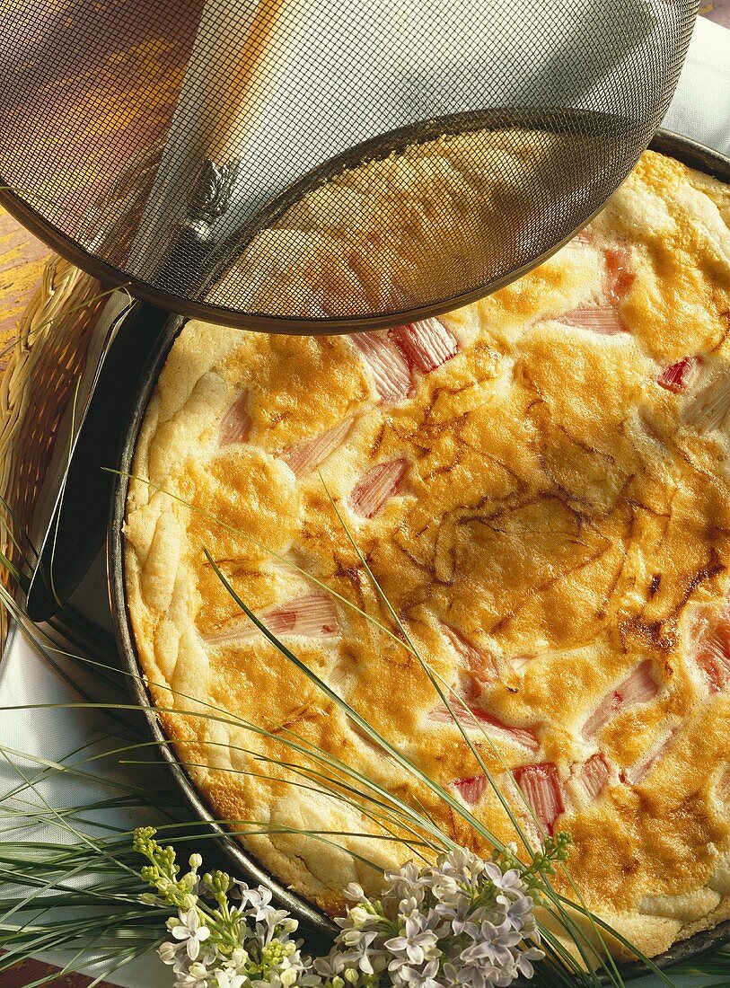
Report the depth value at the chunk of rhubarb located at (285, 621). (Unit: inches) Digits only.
16.1
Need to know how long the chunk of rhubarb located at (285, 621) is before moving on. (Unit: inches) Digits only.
1.5
